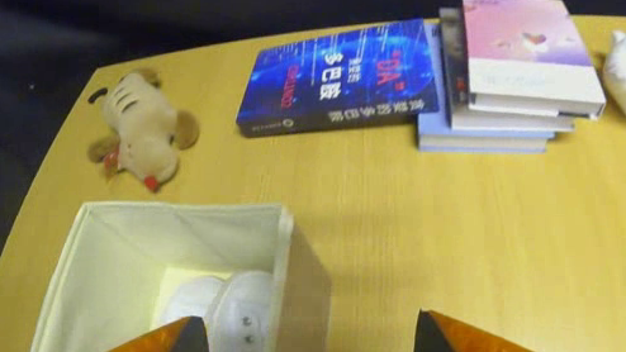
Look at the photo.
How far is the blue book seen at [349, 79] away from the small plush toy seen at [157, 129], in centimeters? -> Estimated: 28.0 centimeters.
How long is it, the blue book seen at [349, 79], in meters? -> Around 0.265 meters long.
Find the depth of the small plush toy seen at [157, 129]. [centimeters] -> It's roughly 56.4 centimeters from the lens.
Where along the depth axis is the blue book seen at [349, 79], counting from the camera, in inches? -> I'd estimate 21.0 inches.
